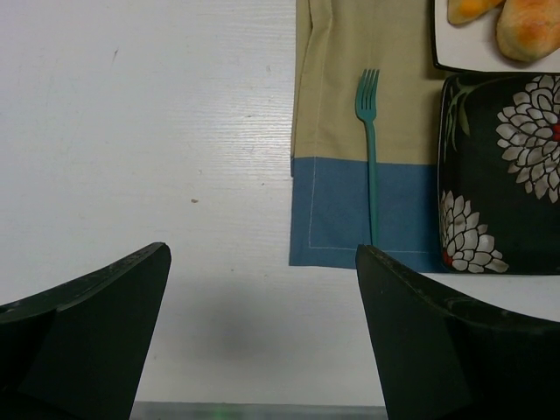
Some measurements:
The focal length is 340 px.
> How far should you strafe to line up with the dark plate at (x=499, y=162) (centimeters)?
Right: 23.1 centimeters
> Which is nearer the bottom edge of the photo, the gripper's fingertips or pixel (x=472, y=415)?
Pixel (x=472, y=415)
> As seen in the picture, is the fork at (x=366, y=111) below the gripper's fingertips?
No
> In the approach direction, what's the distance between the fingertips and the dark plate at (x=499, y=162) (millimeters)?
176 millimeters
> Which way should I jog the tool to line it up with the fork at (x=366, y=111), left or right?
Right
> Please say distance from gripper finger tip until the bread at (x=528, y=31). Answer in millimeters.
334 millimeters
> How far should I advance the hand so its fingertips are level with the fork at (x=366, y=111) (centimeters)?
21.4 centimeters
